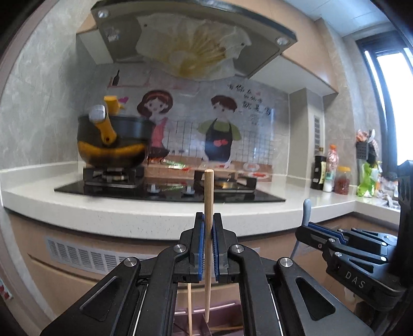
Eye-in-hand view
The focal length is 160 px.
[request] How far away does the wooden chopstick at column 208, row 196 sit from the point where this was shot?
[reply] 10.8 centimeters.
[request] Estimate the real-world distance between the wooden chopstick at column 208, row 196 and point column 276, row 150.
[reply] 103.8 centimeters.
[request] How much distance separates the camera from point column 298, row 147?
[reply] 94.3 centimeters.
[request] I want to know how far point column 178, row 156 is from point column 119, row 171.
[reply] 38.4 centimeters.
